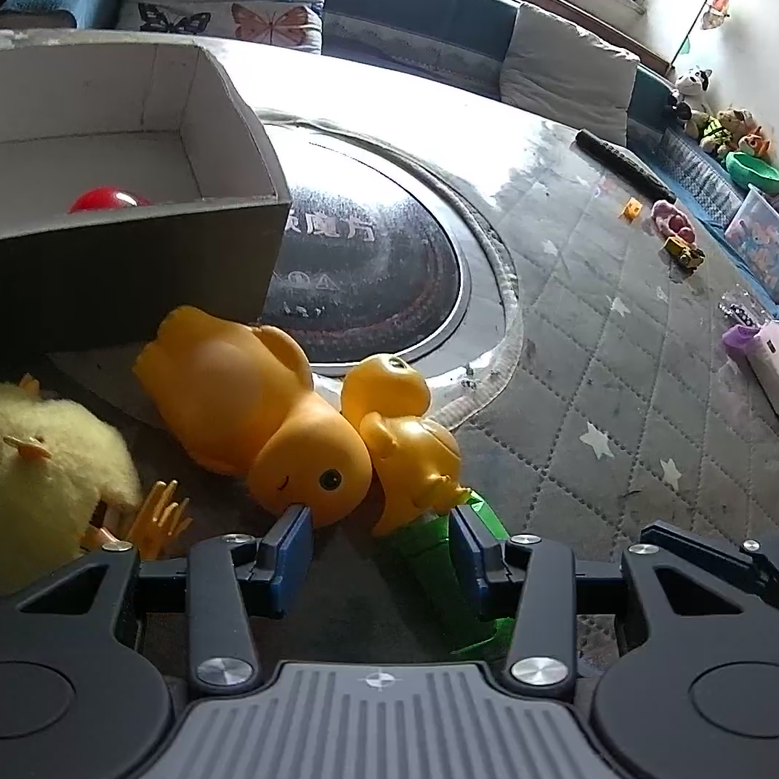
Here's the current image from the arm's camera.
- Length of the yellow toy near (x=231, y=388)? A rough figure will do.
- It comes to about 0.09 metres.
- Could you estimate how far the red toy near (x=106, y=198) is from the camera? A rough figure will do.
- Close to 0.21 metres.
- Width across the yellow toy near (x=231, y=388), please. A rough figure will do.
- Maybe 0.05 metres.
- Find the distance between the yellow toy near (x=231, y=388) and the camera. A rough figure will do.
- The depth is 0.18 metres.
